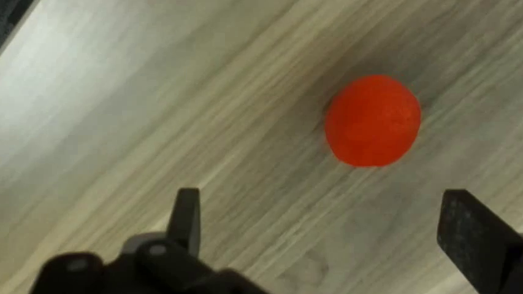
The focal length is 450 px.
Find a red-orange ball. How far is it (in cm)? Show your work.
Location: (372, 120)
Opposite edges: (337, 157), (406, 88)
Size in the image = √((406 - 337)² + (157 - 88)²) = 98 px
True size ≈ 4.5 cm
Depth = focal length · true size / size in the image = 450 · 4.5 / 98 = 20.7 cm
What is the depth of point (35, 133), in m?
0.252
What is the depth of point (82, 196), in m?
0.267
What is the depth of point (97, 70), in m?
0.237
